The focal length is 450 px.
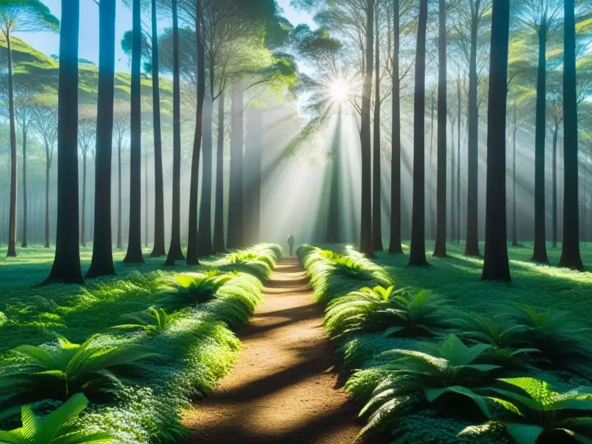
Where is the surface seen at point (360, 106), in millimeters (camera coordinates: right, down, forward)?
(3893, -7001, 27094)

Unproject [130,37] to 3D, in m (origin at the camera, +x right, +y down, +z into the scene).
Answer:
(-7.43, -8.29, 20.12)

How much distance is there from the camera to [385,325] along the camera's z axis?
20.2 ft

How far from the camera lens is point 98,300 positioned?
8.46 metres

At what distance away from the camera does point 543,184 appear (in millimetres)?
17875

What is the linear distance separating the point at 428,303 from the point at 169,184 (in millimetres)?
65049

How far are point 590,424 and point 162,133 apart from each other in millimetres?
41339

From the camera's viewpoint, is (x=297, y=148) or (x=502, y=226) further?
(x=297, y=148)

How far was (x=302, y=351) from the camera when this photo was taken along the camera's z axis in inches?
253

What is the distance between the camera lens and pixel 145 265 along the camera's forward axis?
52.5ft

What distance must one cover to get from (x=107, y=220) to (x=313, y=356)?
851 centimetres

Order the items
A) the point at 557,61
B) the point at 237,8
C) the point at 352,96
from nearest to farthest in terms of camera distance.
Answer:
the point at 237,8
the point at 352,96
the point at 557,61

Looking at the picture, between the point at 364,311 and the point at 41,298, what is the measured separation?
549 centimetres

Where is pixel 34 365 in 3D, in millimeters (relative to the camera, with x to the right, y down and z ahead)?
(-2286, 1250, 3920)

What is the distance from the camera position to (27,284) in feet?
33.8

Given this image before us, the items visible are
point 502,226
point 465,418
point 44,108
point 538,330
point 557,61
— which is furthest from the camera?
point 44,108

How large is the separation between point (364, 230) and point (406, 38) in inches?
400

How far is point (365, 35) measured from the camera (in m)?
20.6

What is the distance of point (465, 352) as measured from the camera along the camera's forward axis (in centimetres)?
393

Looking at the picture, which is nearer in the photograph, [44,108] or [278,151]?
[44,108]

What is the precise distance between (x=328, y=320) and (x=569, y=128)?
1117 cm

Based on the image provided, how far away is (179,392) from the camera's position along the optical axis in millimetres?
4207
